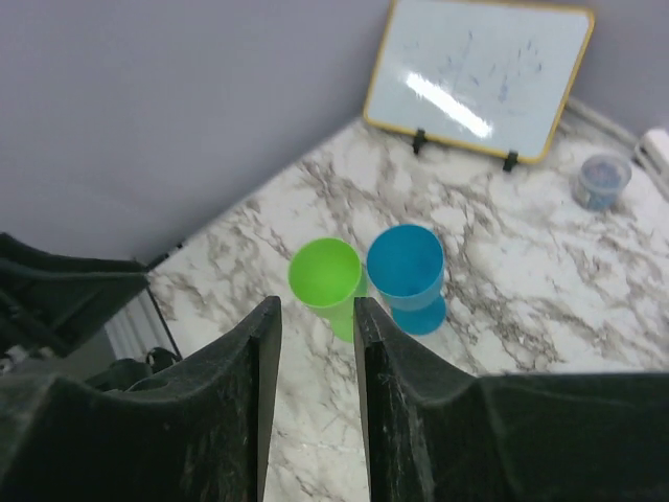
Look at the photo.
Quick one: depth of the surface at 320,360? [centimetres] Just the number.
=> 57
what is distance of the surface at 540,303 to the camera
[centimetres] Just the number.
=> 54
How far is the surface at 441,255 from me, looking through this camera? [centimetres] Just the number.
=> 42
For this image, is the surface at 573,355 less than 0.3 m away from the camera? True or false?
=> False.
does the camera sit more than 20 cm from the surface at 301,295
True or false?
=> True.
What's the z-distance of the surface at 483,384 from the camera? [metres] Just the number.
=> 0.03
